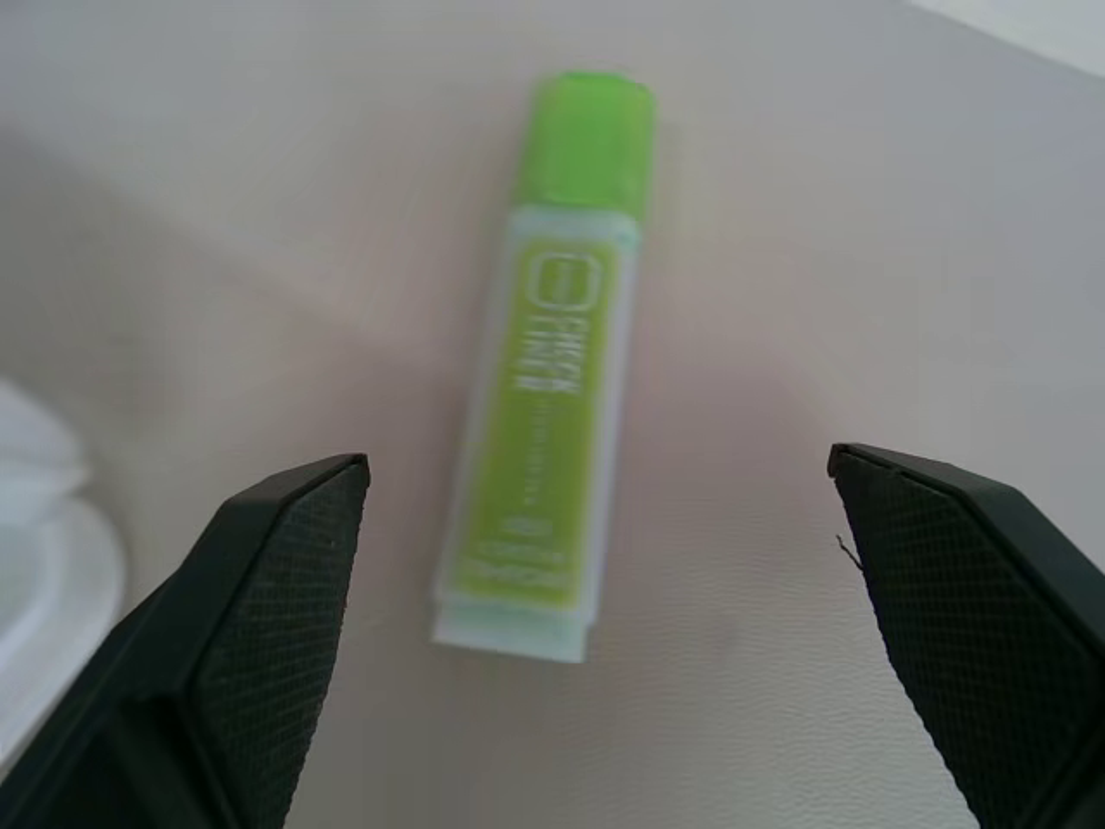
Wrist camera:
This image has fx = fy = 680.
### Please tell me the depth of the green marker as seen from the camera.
114 mm

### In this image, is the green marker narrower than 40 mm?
yep

